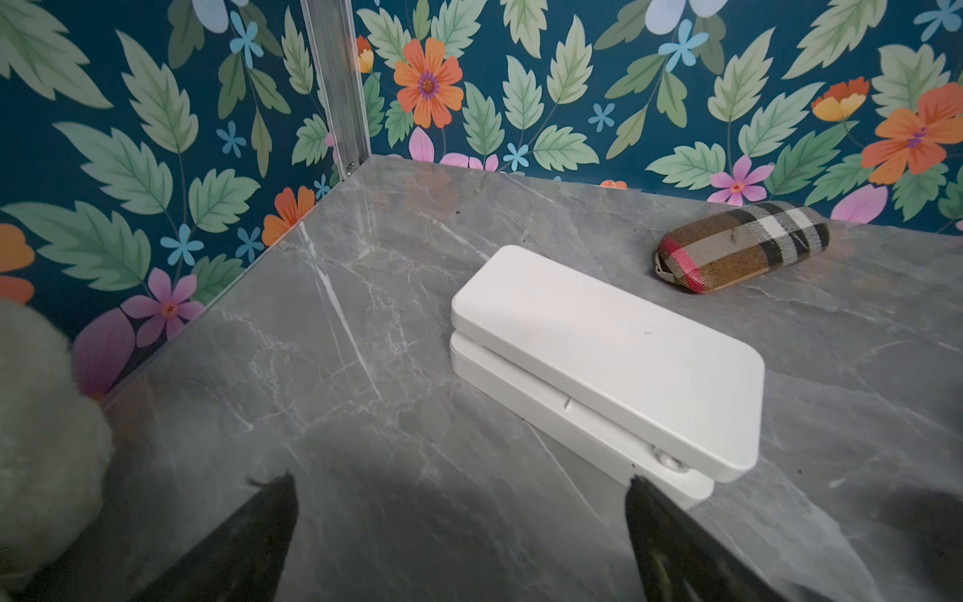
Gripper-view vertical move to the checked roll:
Up.
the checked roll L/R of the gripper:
Right.
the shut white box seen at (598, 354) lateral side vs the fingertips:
Right.
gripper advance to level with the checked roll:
18 cm.
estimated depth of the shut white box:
16 cm.
